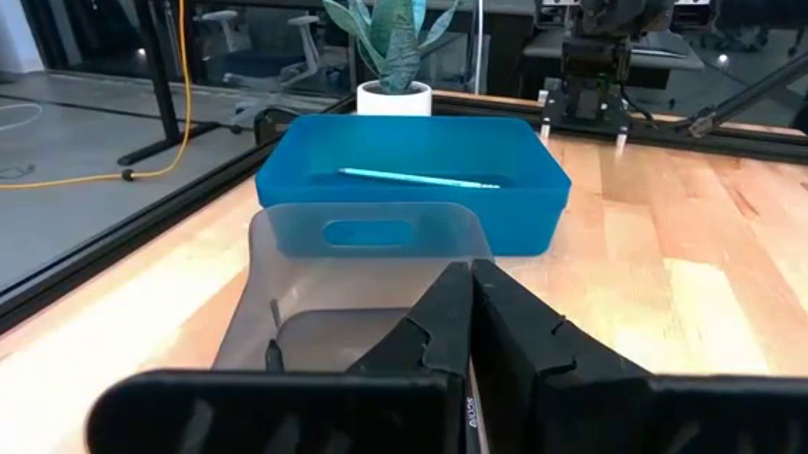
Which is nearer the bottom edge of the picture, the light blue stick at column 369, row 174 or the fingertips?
The fingertips.

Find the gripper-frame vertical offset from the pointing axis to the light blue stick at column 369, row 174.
Down by 9.4 cm.

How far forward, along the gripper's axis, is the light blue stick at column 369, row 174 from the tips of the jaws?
Roughly 40.6 cm.

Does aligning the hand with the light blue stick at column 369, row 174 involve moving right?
No

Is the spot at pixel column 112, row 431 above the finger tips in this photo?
No.

